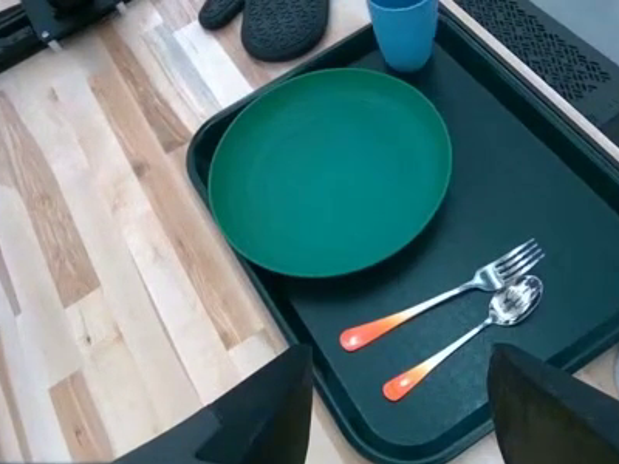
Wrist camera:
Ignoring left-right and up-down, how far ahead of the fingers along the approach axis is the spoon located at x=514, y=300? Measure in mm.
Something like 333 millimeters.

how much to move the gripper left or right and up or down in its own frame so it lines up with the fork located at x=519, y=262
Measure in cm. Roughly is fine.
The gripper should go 15 centimeters right and 10 centimeters down.

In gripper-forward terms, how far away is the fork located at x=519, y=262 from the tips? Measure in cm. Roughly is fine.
36 centimeters along the approach axis.

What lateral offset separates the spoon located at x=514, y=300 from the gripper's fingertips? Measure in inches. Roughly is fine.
About 6 inches right.

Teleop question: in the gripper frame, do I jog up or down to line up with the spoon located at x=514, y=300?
Shift down.

